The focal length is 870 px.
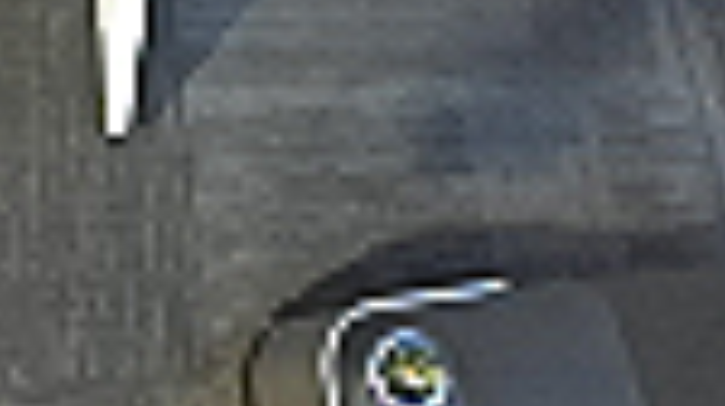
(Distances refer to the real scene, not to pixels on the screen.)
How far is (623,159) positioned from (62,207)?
641 millimetres

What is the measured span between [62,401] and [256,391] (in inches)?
6.99

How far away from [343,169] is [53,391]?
377mm

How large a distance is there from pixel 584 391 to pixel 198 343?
1.209 feet

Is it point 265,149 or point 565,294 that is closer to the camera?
point 565,294

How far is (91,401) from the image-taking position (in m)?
0.76

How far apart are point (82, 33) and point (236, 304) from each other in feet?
1.08

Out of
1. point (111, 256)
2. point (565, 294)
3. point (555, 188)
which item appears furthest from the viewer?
point (555, 188)

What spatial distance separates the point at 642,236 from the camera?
1.03 m

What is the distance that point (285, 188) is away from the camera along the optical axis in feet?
2.96

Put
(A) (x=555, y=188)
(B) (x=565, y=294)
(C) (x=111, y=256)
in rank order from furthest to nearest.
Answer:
(A) (x=555, y=188)
(C) (x=111, y=256)
(B) (x=565, y=294)

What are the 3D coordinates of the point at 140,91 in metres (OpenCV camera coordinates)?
(-0.231, -0.115, 0.889)

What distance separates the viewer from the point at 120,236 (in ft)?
2.71

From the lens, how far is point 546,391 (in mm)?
607

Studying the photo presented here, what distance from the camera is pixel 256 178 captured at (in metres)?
0.90

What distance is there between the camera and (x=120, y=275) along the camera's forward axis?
0.81 m

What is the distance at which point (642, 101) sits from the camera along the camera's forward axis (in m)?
1.10

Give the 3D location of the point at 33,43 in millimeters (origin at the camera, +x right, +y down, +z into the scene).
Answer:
(-339, -165, 872)

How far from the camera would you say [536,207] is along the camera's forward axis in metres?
0.99

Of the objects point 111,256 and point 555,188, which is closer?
point 111,256

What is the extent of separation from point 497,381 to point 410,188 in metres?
0.38

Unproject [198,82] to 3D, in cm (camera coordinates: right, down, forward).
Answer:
(-17.6, -12.8, 91.6)

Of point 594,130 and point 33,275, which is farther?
point 594,130
